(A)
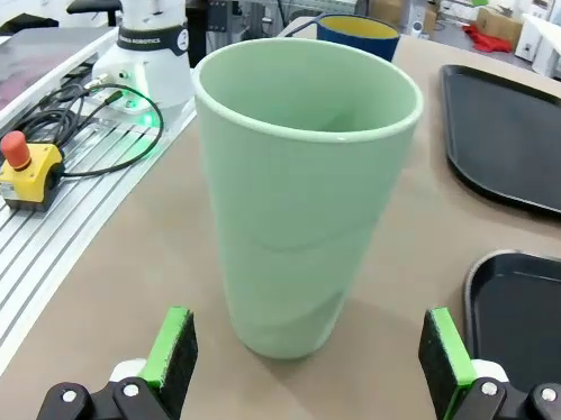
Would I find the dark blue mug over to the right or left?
right
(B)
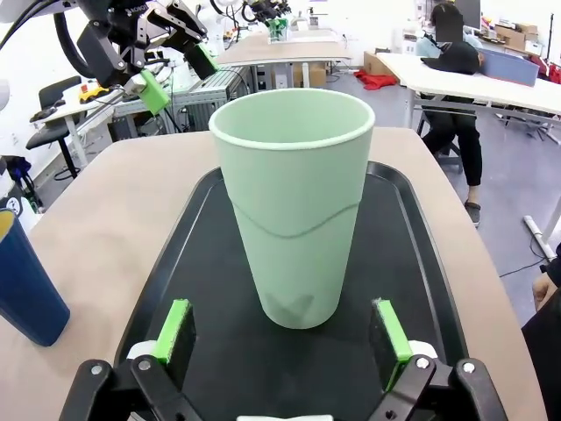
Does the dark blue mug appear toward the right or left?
left
